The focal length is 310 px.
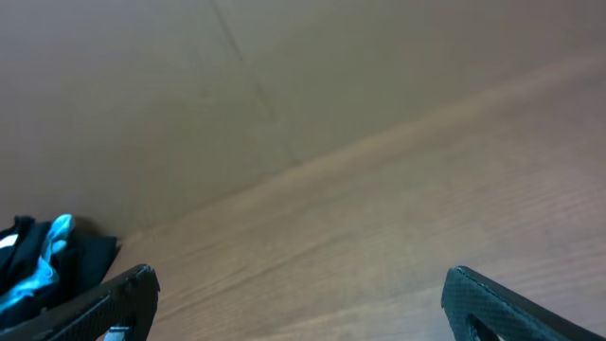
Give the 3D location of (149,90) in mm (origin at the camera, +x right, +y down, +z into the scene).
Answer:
(-294, -153, 594)

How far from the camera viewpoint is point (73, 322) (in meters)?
0.061

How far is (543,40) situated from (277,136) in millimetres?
521

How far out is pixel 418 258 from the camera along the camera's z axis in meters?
0.347

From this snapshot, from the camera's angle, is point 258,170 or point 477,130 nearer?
point 477,130

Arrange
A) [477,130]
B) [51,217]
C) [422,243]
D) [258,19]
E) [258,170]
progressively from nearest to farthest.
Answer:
[422,243] → [477,130] → [258,19] → [258,170] → [51,217]

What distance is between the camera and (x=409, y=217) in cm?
40.5

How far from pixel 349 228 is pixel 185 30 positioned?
44.3cm

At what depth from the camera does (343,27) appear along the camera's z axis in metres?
0.541

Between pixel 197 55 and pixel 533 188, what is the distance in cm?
55.6

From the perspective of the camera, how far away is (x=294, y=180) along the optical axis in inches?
24.88

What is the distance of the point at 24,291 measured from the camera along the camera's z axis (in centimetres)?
55.4

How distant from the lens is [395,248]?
0.373 metres

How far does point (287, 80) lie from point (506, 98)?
0.390 m

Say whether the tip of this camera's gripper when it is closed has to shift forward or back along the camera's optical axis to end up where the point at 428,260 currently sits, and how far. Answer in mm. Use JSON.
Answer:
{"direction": "forward", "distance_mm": 244}

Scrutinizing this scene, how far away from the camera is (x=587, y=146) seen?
0.367m

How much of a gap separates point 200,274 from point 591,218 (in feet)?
1.695

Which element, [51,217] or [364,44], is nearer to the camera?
[364,44]

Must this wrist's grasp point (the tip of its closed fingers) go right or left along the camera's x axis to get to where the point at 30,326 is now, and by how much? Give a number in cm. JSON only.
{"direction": "left", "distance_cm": 5.1}

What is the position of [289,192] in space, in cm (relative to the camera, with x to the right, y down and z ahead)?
(-2.1, 4.6, 60.0)

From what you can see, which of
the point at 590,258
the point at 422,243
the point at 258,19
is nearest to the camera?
the point at 590,258

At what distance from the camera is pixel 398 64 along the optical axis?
0.571m

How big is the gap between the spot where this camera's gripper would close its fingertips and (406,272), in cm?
28.2

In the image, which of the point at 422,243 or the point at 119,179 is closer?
the point at 422,243

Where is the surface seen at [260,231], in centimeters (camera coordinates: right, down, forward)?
(-6.9, 10.9, 53.6)

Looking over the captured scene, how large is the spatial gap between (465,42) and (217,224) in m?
0.585

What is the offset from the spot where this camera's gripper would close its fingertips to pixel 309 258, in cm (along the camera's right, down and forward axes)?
(1.3, 8.9, 33.3)
